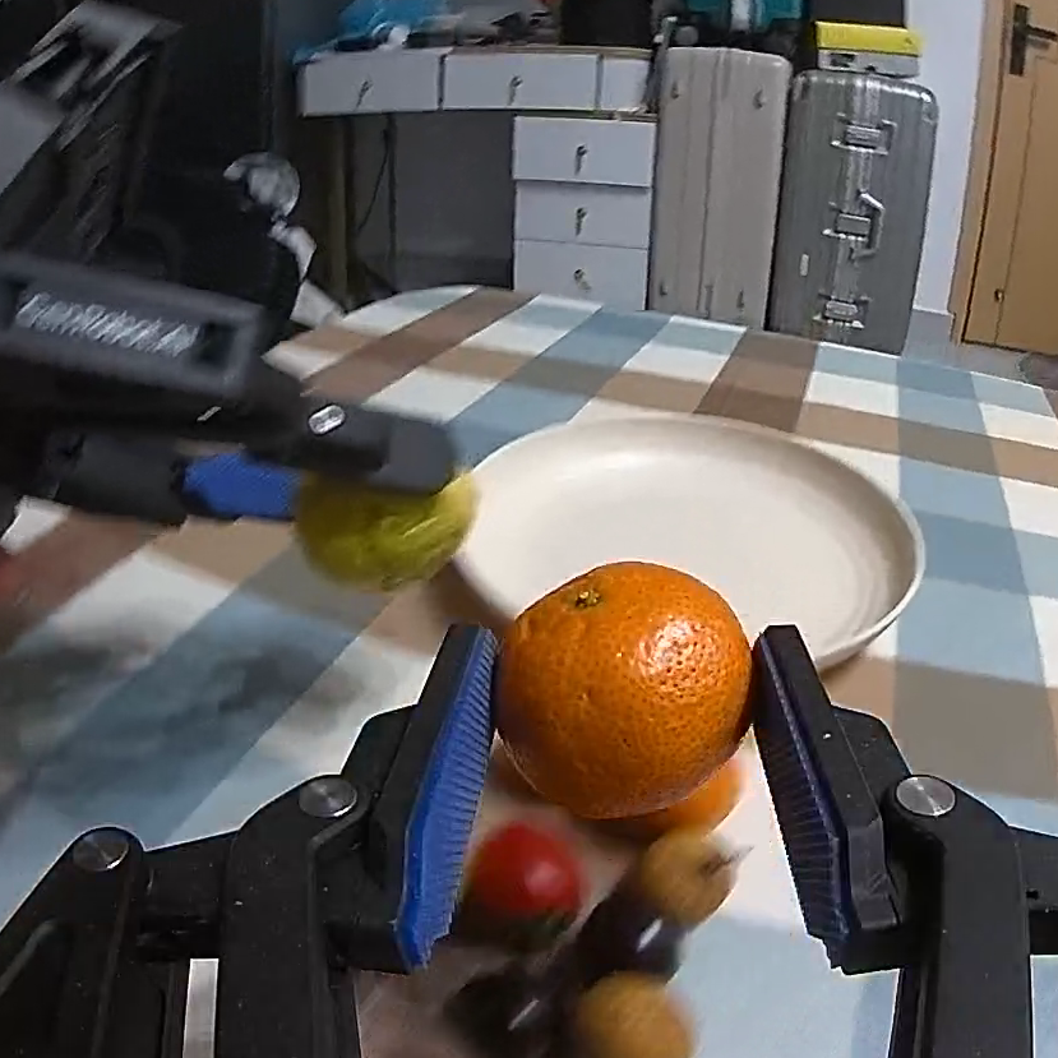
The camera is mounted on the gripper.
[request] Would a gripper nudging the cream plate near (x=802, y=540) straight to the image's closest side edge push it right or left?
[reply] Right.
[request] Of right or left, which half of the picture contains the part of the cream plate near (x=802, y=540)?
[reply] Right.
